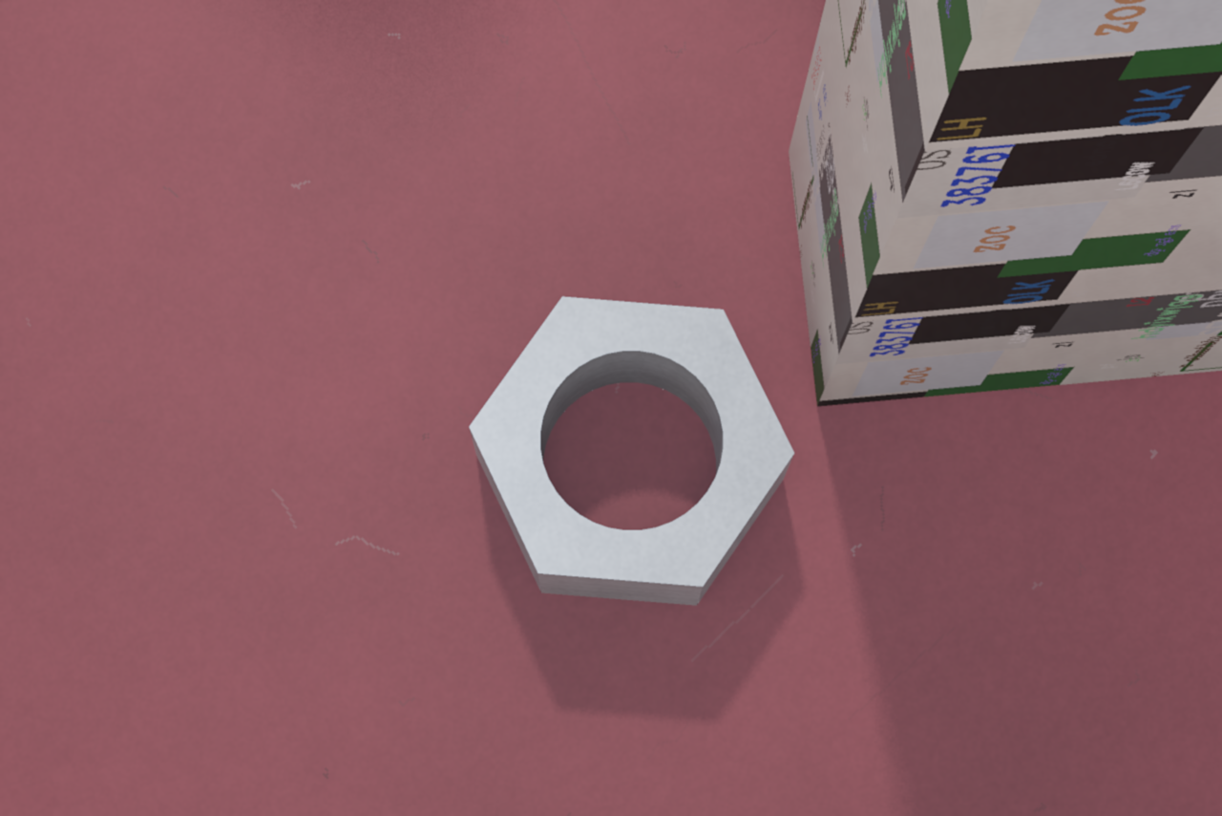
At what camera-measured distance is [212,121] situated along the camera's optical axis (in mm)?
372

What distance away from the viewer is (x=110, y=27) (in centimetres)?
37.5

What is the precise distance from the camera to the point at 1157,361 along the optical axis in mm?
354

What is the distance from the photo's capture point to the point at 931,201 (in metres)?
0.262

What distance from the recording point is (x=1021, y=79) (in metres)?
0.226

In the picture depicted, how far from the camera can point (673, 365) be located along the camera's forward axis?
347 mm

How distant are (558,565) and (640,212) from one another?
6.0 cm

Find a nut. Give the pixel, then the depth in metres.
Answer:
(664,361), 0.347 metres

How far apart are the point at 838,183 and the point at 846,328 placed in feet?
0.061

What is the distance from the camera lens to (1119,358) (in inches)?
13.78

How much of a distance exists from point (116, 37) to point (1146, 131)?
0.183 metres

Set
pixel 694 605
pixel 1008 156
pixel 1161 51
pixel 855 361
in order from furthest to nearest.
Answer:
1. pixel 694 605
2. pixel 855 361
3. pixel 1008 156
4. pixel 1161 51

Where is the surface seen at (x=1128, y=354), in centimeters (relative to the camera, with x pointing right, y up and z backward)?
(7.2, 0.7, -34.7)

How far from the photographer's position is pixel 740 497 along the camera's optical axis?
0.341m

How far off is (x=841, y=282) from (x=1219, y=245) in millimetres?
50

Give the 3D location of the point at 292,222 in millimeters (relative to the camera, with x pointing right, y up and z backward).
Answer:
(-47, 27, -369)

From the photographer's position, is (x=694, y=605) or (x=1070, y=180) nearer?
(x=1070, y=180)

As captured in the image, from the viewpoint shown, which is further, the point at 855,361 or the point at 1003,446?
the point at 1003,446
